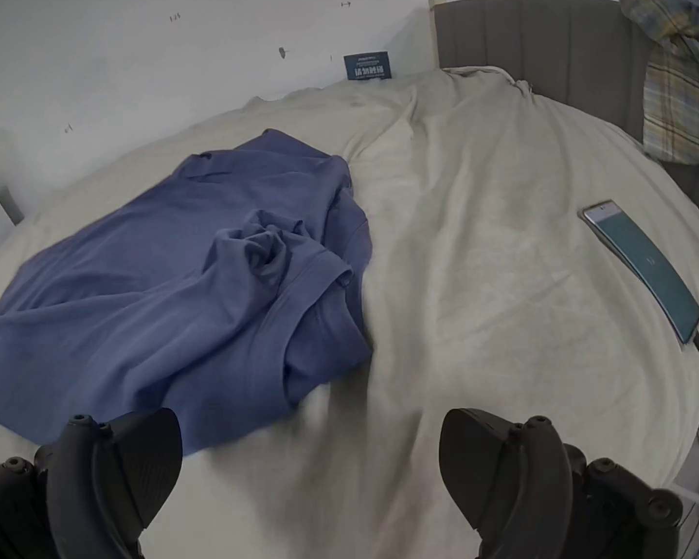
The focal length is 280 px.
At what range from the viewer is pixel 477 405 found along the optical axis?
121mm

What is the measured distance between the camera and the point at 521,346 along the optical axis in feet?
0.46

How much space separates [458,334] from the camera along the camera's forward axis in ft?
0.48

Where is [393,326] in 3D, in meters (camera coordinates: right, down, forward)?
(0.024, 0.025, 0.145)

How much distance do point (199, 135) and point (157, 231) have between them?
18.85 inches

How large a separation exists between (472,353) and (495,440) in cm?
6.0

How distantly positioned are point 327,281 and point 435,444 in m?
0.12

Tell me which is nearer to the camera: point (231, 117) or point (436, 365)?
point (436, 365)

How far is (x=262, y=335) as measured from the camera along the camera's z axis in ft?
0.57

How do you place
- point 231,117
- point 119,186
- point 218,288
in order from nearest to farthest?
point 218,288 → point 119,186 → point 231,117

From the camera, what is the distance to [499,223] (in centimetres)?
20.7

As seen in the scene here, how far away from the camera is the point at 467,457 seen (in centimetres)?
9.4

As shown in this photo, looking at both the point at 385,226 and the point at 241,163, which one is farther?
the point at 241,163

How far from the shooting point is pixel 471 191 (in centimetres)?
23.7

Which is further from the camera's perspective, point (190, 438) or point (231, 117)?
point (231, 117)

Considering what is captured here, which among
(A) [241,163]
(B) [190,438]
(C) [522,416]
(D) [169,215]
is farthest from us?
(A) [241,163]

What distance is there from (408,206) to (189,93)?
1041mm

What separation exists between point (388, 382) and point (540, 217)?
201mm

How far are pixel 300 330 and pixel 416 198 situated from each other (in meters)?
0.16

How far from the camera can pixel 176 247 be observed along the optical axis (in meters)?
0.22

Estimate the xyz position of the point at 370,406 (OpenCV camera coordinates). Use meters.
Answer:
(0.011, 0.060, 0.122)

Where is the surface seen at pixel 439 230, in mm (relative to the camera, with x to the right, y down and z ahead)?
(69, -37, 204)

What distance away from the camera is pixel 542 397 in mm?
118
